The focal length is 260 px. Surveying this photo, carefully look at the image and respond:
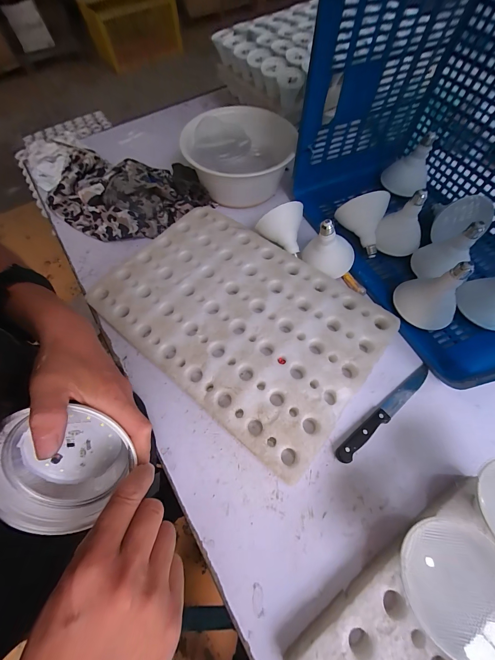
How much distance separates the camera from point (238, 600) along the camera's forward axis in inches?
14.01

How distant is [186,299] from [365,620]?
0.549m

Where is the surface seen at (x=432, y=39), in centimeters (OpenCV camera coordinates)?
(34.6, -54.1, 48.0)

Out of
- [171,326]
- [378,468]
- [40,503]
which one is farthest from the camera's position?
[171,326]

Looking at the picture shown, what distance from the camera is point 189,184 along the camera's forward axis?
661 millimetres

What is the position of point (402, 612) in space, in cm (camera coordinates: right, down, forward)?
(19.5, 35.4, 32.3)

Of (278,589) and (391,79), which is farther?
(391,79)

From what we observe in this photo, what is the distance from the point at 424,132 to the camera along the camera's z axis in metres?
0.635

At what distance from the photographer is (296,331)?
50.2 centimetres

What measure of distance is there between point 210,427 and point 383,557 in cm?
30.7

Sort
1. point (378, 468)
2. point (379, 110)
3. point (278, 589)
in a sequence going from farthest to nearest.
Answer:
point (379, 110)
point (378, 468)
point (278, 589)

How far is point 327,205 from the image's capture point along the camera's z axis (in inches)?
26.74

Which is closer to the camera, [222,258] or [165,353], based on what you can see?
[165,353]

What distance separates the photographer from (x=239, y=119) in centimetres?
67.9

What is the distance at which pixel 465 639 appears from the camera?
304 millimetres

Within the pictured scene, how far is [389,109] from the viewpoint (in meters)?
0.570

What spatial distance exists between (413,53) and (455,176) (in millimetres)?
265

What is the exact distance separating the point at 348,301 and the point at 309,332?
0.107 metres

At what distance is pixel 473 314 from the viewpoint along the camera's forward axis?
0.485 metres

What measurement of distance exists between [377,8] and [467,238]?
38.7 centimetres

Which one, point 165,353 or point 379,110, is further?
point 379,110

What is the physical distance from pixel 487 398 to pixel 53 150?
1.203 m

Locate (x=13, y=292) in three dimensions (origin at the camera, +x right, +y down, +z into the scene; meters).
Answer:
(-0.223, -0.036, 0.245)
